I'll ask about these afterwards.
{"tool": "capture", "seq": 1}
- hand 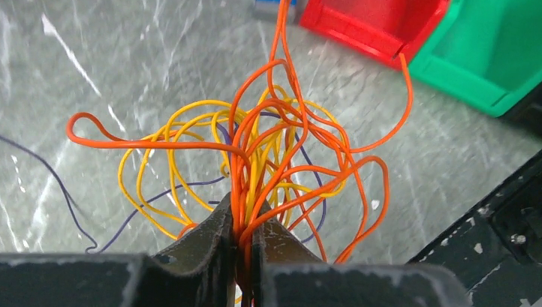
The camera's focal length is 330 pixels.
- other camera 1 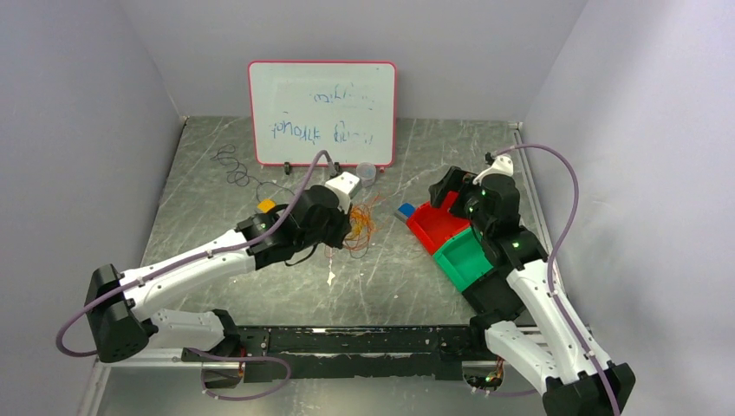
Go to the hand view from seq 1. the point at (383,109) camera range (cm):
36.9
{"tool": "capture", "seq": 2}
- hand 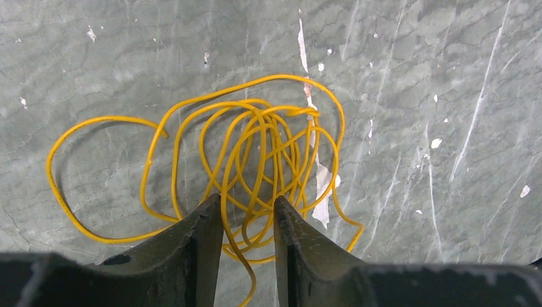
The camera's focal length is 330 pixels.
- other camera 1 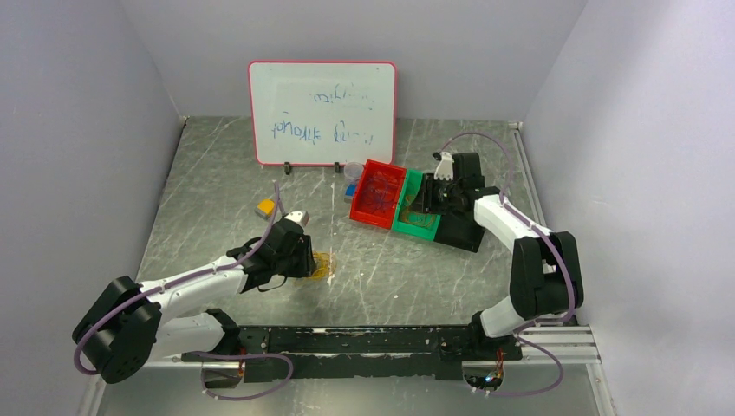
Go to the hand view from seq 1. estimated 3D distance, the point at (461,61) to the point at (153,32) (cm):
35.3
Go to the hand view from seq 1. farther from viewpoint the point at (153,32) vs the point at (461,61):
point at (461,61)
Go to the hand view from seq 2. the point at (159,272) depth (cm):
6.1
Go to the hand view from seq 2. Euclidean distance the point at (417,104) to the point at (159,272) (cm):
18.1
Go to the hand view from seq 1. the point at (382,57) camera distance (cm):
34.0
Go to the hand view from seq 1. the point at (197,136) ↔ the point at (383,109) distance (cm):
20.8
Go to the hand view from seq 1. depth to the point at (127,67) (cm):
32.9
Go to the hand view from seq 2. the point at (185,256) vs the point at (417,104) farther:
point at (417,104)
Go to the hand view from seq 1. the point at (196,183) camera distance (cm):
32.7
